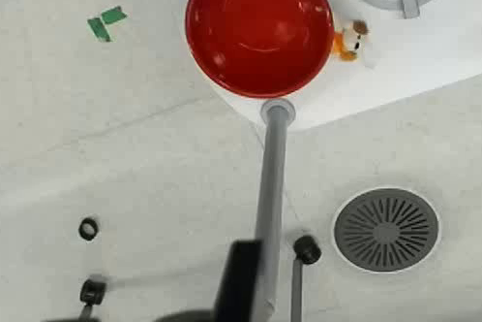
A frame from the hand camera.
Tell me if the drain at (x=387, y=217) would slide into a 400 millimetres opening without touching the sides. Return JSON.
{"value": true}
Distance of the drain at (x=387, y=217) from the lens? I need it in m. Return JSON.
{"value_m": 1.526}
